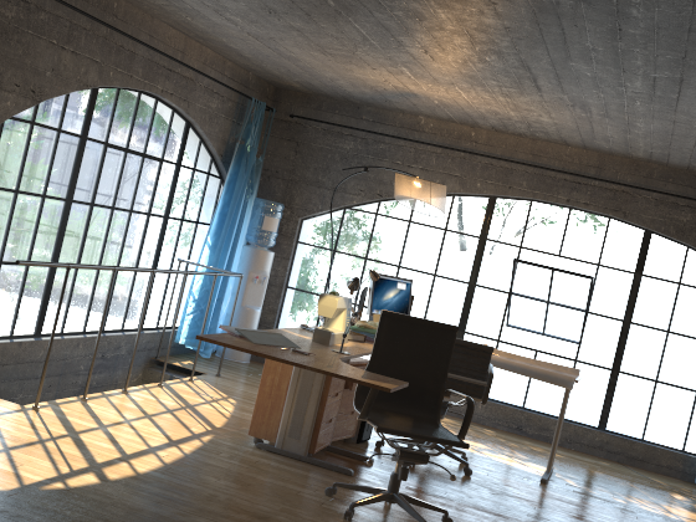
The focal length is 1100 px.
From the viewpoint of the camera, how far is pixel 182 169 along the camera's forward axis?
24.5 meters

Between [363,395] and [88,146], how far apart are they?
31.6 m

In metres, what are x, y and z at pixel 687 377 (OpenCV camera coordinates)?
(5.92, 2.02, 19.21)

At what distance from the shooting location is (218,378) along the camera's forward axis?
28.5 feet

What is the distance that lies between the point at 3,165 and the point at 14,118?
80.6ft

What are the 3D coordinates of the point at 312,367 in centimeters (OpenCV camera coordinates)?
(-16, 48, 498)

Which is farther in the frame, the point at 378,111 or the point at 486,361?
the point at 378,111

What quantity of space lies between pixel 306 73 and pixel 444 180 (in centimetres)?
173

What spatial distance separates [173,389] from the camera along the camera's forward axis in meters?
7.74

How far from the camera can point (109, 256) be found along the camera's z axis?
3332 centimetres

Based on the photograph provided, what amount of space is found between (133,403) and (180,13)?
2556 mm

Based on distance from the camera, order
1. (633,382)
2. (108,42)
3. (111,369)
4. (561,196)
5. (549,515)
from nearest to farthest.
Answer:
1. (549,515)
2. (108,42)
3. (111,369)
4. (561,196)
5. (633,382)

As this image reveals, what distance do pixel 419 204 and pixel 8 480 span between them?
151 inches

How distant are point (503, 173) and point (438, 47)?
136 inches

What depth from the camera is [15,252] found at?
32.7 m

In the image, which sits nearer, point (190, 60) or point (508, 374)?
point (190, 60)

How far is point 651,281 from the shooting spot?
21.0 metres

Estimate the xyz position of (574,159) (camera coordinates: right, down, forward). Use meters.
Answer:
(1.95, -0.87, 9.43)

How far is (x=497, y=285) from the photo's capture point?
23.1m

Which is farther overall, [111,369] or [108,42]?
[111,369]

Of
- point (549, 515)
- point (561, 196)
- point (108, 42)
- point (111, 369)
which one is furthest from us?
point (561, 196)

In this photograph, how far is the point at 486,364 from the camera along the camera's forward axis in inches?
282

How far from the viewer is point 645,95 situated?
624 centimetres
